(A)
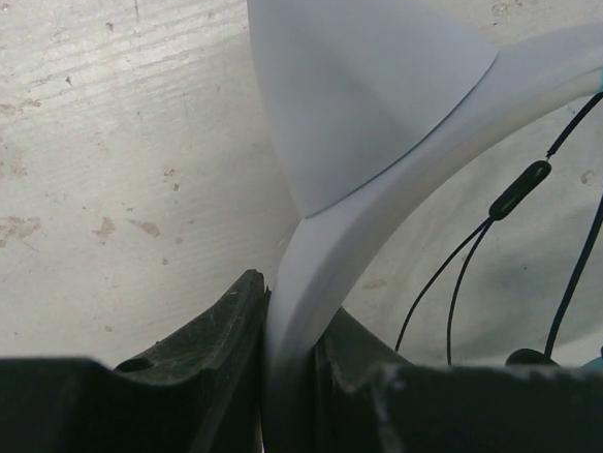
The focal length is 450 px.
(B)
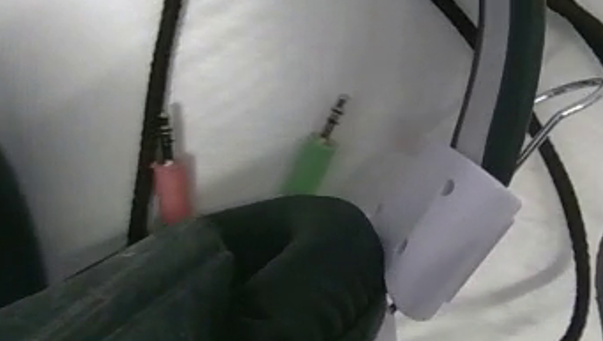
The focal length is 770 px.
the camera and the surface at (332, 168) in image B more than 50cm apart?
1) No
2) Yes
1
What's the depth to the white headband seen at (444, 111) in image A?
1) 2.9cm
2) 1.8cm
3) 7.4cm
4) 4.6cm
3
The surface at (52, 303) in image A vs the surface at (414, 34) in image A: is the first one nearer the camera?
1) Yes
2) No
2
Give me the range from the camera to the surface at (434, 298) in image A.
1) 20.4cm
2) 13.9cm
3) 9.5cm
1
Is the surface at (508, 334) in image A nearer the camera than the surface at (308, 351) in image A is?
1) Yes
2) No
2
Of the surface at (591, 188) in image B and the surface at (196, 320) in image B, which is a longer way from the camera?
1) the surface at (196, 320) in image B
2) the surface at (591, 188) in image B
2
